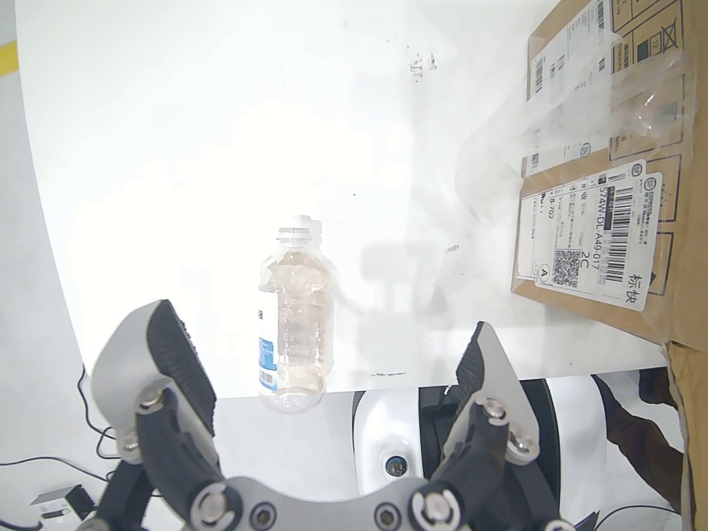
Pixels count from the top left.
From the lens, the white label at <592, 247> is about 19 cm away.
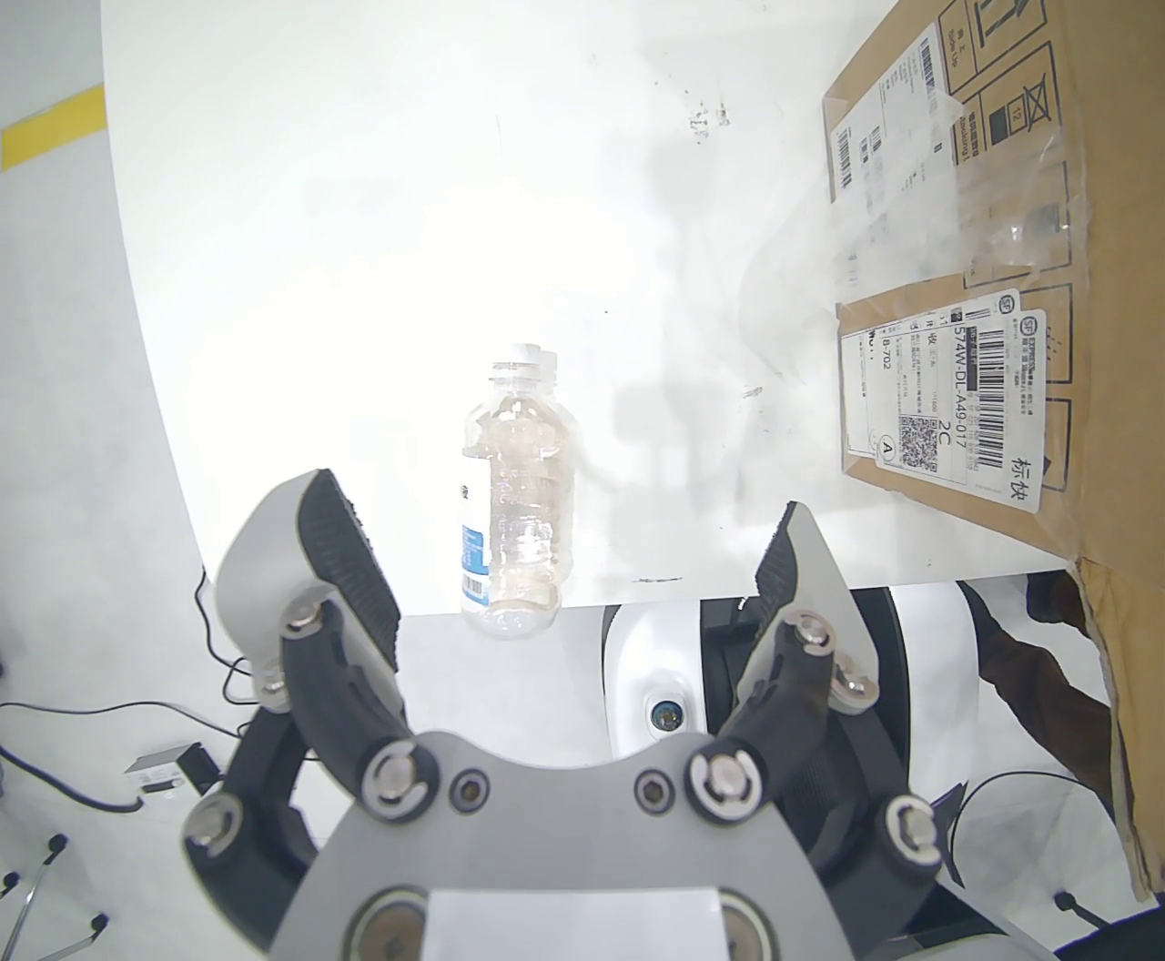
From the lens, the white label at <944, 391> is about 19 cm away.
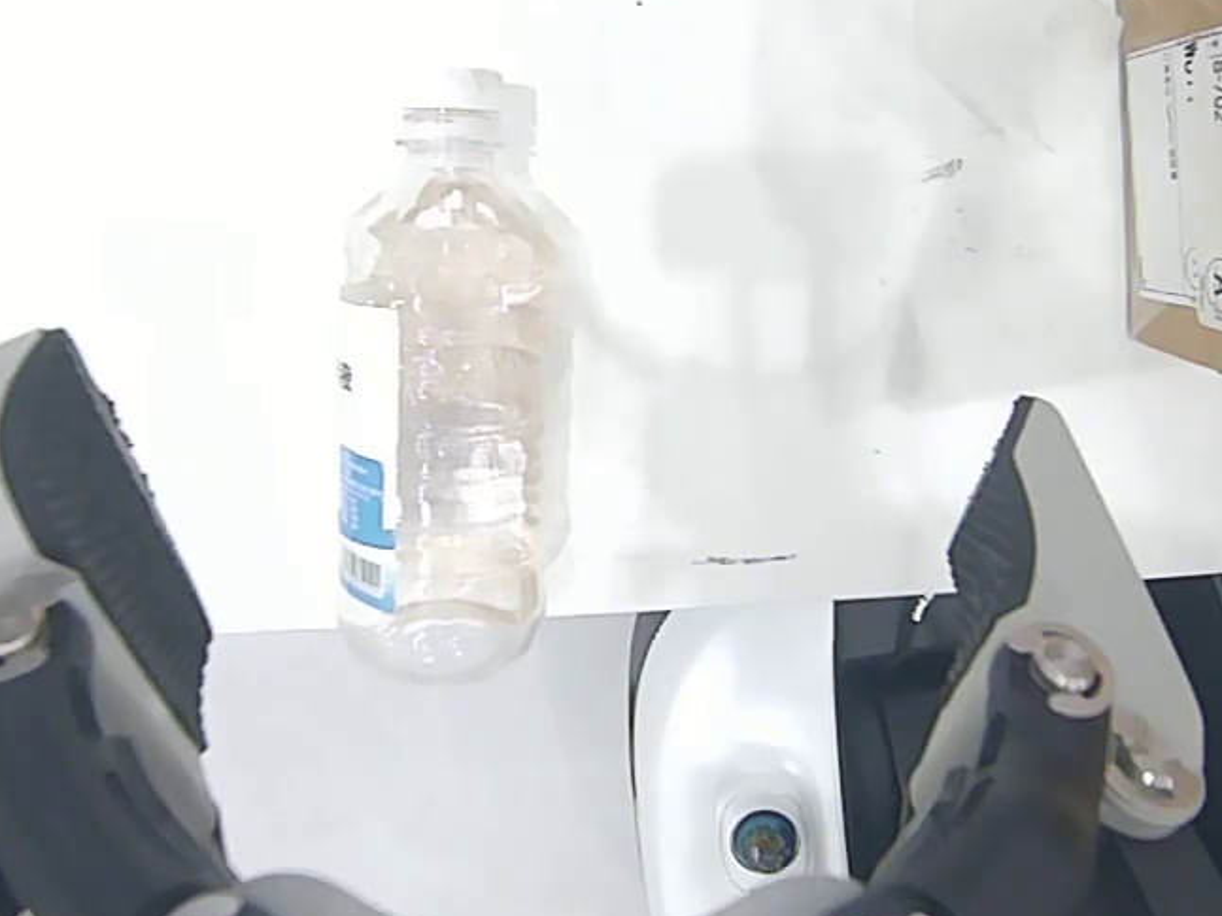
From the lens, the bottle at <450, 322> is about 27 cm away.
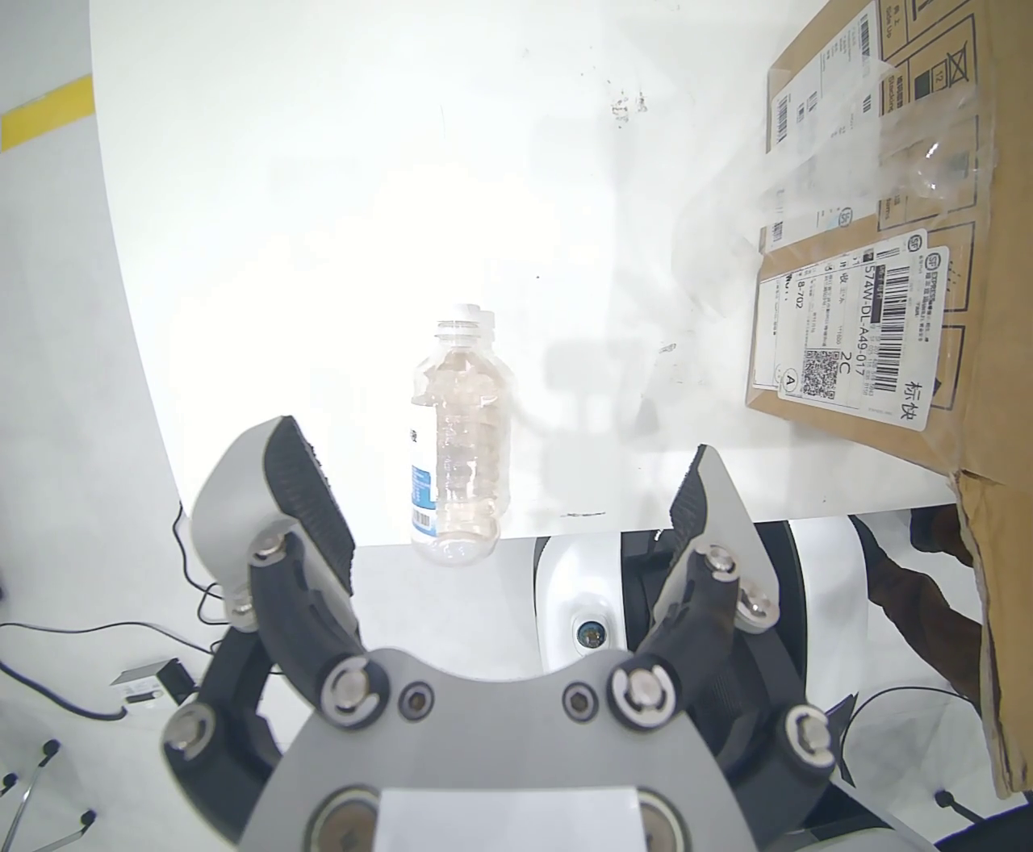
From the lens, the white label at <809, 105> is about 19 cm away.
